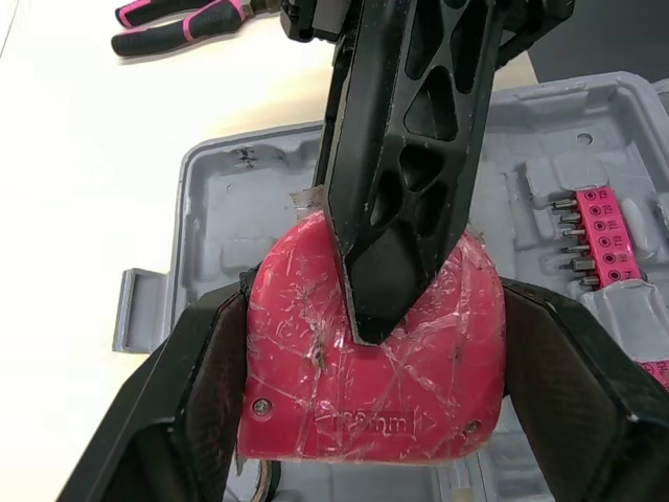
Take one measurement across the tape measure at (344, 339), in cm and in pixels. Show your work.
Physical span ~ 5.5 cm
Edge pixels: (248, 332), (506, 353)
Span in the image = sqrt((506 - 248)**2 + (353 - 332)**2) = 259 px
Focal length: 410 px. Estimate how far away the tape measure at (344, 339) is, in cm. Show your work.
Depth = focal length * physical span / span in the image = 410 * 5.5 / 259 = 8.7 cm
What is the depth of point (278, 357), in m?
0.086
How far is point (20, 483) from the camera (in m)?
0.195
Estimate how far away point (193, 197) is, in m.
0.226
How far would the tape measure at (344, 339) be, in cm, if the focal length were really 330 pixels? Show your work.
Depth = focal length * physical span / span in the image = 330 * 5.5 / 259 = 7.0 cm
